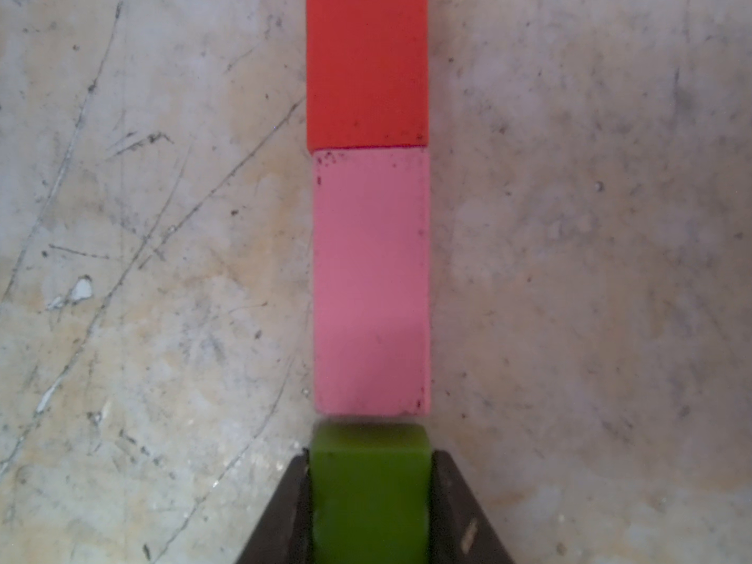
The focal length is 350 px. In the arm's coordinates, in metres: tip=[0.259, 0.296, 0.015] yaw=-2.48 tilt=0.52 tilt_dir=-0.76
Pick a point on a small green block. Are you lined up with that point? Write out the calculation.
Small green block: pixel (370, 511)
Going straight down, the gripper lands at: (367, 485)
Gap right in the picture ≈ 0.002 m
Gap up in the picture ≈ -0.001 m
Picture right, in the arm's axes = (cos(yaw), sin(yaw)) = (cos(-2.48), sin(-2.48)) = (-0.789, -0.614)
Picture up, in the arm's axes = (-sin(yaw), cos(yaw)) = (0.614, -0.789)
Move = gap right * picture right + gap up * picture up = 0.002 * (-0.789, -0.614) + (-0.001) * (0.614, -0.789) = (-0.002, 0.000) m
Target = tip + move = (0.259, 0.296) + (-0.002, 0.000) = (0.257, 0.296) m
Length of the move = sqrt((-0.002)^2 + 0.000^2) = 0.002 m
Lined up (within 0.02 m)? 0.002 < 0.02, so yes
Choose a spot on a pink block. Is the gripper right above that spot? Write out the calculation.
Pink block: pixel (373, 280)
Going straight down, the gripper lands at: (367, 485)
Gap right in the picture ≈ 0.003 m
Gap up in the picture ≈ 0.051 m
Picture right, in the arm's axes = (cos(yaw), sin(yaw)) = (cos(-2.48), sin(-2.48)) = (-0.789, -0.614)
Picture up, in the arm's axes = (-sin(yaw), cos(yaw)) = (0.614, -0.789)
Move = gap right * picture right + gap up * picture up = 0.003 * (-0.789, -0.614) + 0.051 * (0.614, -0.789) = (0.029, -0.042) m
Target = tip + move = (0.259, 0.296) + (0.029, -0.042) = (0.288, 0.254) m
Length of the move = sqrt(0.029^2 + (-0.042)^2) = 0.051 m
Lined up (within 0.02 m)? 0.051 >= 0.02, so no
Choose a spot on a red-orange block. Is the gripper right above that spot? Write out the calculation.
Red-orange block: pixel (367, 59)
Going straight down, the gripper lands at: (367, 485)
Gap right in the picture ≈ 0.001 m
Gap up in the picture ≈ 0.101 m
Picture right, in the arm's axes = (cos(yaw), sin(yaw)) = (cos(-2.48), sin(-2.48)) = (-0.789, -0.614)
Picture up, in the arm's axes = (-sin(yaw), cos(yaw)) = (0.614, -0.789)
Move = gap right * picture right + gap up * picture up = 0.001 * (-0.789, -0.614) + 0.101 * (0.614, -0.789) = (0.061, -0.080) m
Target = tip + move = (0.259, 0.296) + (0.061, -0.080) = (0.320, 0.216) m
Length of the move = sqrt(0.061^2 + (-0.080)^2) = 0.101 m
Lined up (within 0.02 m)? 0.101 >= 0.02, so no
